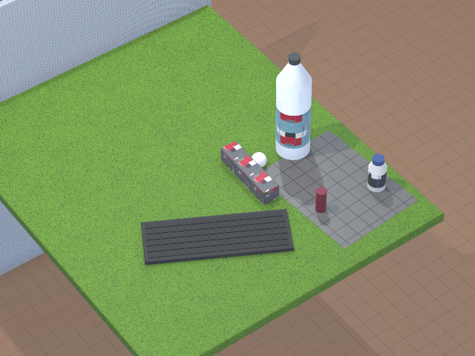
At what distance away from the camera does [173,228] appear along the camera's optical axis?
3711 millimetres

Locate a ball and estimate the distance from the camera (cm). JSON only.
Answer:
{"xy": [260, 159], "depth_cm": 384.6}

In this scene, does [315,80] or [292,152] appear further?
[315,80]

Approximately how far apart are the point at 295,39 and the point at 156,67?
3.748 feet

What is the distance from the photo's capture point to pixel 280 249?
144.39 inches

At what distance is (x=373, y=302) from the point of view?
172.86 inches

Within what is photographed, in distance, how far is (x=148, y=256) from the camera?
3.651m

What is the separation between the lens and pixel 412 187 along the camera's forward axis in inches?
150.42

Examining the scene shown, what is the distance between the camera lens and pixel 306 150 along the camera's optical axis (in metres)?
3.887

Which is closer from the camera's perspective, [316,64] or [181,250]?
[181,250]

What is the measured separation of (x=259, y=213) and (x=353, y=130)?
47.63 inches

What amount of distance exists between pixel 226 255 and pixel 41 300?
0.943m

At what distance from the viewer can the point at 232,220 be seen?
3.730m

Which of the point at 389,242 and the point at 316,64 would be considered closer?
the point at 389,242

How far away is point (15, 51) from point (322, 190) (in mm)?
900

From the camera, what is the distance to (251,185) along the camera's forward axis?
149.38 inches

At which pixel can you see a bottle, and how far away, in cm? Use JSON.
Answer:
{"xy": [293, 110], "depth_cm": 376.7}

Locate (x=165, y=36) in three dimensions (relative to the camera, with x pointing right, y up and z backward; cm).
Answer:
(-19.8, 39.1, -423.4)

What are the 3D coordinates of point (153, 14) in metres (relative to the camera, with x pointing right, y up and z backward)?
(-0.232, 0.450, -4.215)
